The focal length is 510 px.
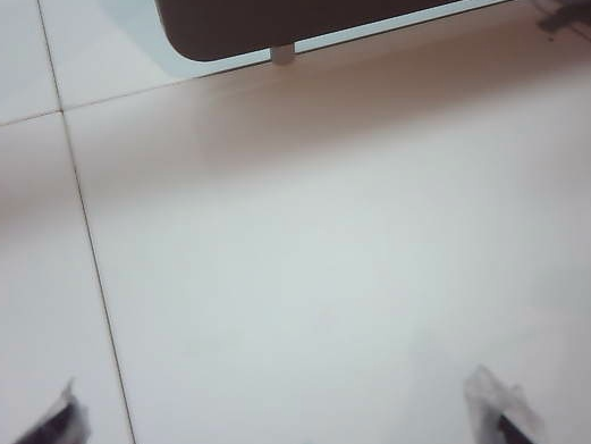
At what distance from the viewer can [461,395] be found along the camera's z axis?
0.295 meters

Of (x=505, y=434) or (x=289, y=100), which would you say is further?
(x=289, y=100)

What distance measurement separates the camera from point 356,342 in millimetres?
318

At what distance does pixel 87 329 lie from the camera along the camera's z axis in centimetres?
33.1

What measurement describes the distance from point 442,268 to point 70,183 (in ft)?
0.933

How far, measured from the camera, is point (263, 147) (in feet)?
1.390

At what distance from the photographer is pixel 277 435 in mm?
287

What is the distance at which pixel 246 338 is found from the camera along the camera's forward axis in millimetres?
323

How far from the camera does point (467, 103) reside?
450mm

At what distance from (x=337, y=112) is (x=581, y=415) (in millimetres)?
289

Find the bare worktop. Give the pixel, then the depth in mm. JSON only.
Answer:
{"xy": [351, 261], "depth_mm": 354}

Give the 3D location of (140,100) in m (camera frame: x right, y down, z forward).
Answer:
(-0.136, -0.107, 0.463)

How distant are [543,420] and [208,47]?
37.3 cm

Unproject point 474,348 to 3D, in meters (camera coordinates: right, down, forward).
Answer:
(0.110, 0.078, 0.312)

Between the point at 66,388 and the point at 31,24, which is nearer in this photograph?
the point at 66,388

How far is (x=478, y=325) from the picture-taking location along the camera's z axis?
0.321m

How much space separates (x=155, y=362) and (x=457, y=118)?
309 mm

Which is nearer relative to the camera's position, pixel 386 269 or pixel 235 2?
pixel 386 269
